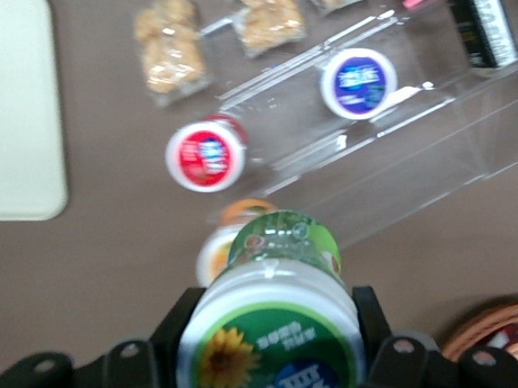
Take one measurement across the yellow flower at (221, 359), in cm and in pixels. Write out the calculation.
Physical size ≈ 1.4 cm
Opposite edges: (204, 350), (249, 374)
Apparent size = √((249 - 204)² + (374 - 350)²) = 51 px
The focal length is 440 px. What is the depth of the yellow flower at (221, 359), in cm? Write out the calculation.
Depth = focal length · physical size / apparent size = 440 · 1.4 / 51 = 12.1 cm
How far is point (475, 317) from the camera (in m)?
0.557
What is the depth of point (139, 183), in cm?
50.8
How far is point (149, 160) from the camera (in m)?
0.503
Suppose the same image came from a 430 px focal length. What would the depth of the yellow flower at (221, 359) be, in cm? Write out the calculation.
Depth = focal length · physical size / apparent size = 430 · 1.4 / 51 = 11.8 cm
